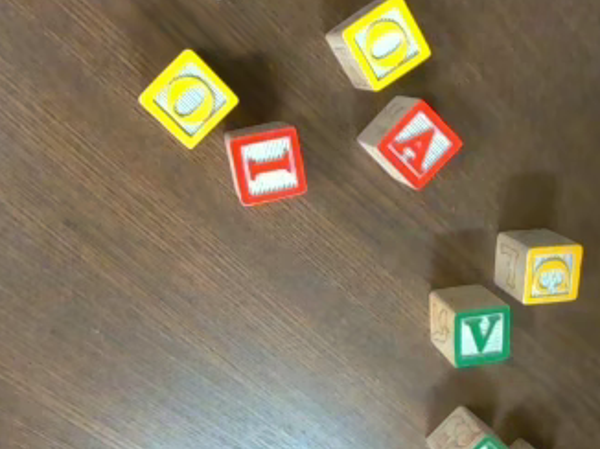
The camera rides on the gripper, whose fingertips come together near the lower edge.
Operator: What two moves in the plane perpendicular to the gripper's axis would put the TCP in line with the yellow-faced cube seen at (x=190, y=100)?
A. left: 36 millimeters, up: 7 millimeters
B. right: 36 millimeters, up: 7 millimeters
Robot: A
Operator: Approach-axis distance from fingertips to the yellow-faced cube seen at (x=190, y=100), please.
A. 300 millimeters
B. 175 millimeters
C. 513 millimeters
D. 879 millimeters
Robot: B
